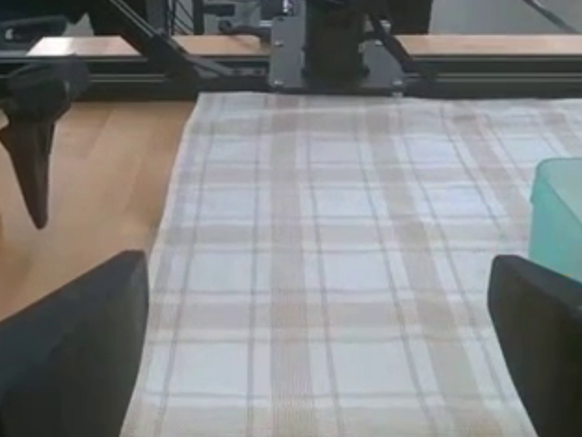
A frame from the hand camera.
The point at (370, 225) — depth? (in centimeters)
The camera depth at the point at (370, 225) is 40.4 cm.
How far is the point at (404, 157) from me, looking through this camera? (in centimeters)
Relative to the camera, the point at (404, 157) sits at a depth of 47.7 cm.
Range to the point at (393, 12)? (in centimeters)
The depth of the point at (393, 12) is 240.1 cm.
